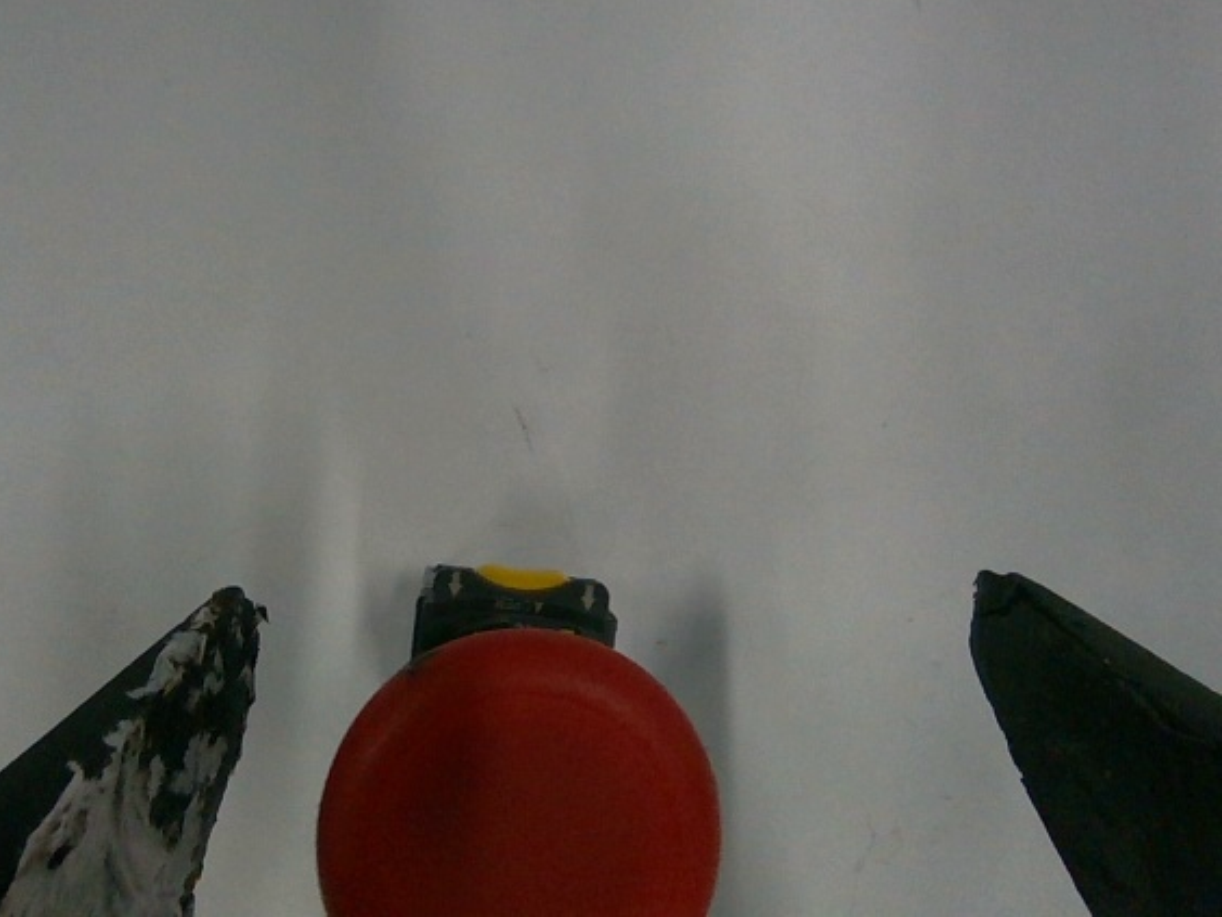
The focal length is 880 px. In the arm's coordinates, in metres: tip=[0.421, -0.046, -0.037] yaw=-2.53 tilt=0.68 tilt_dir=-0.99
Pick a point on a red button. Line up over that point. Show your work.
Red button: at (518, 777)
Going straight down, the gripper lands at: (602, 596)
Error right in the picture ~ -0.013 m
Error up in the picture ~ -0.014 m
Picture right, in the arm's axes = (cos(yaw), sin(yaw)) = (cos(-2.53), sin(-2.53)) = (-0.819, -0.574)
Picture up, in the arm's axes = (-sin(yaw), cos(yaw)) = (0.574, -0.819)
Move = error right * picture right + error up * picture up = -0.013 * (-0.819, -0.574) + (-0.014) * (0.574, -0.819) = (0.003, 0.019) m
Goal = tip + move = (0.421, -0.046) + (0.003, 0.019) = (0.424, -0.027) m
Distance to move = sqrt(0.003**2 + 0.019**2) = 0.019 m
Lined up already (within 0.02 m)? 0.019 < 0.02, so yes
